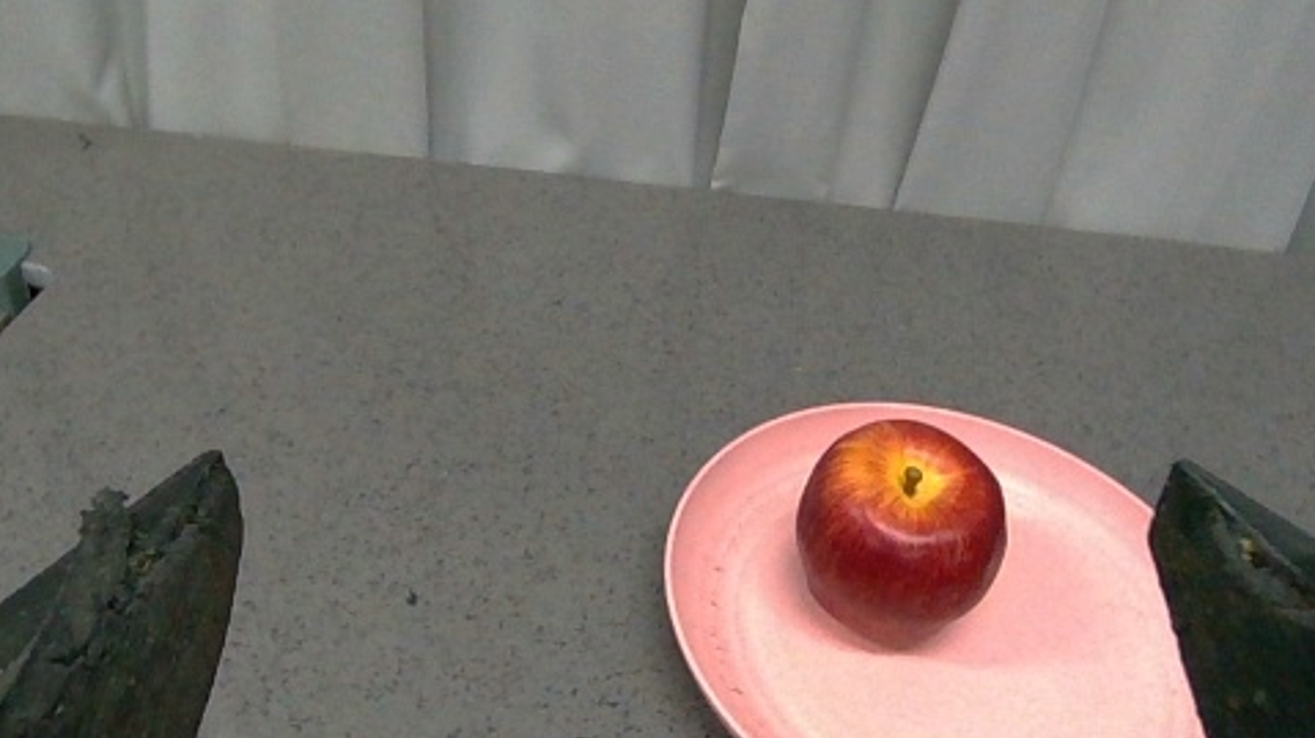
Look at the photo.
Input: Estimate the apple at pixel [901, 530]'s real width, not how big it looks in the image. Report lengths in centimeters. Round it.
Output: 8 centimeters
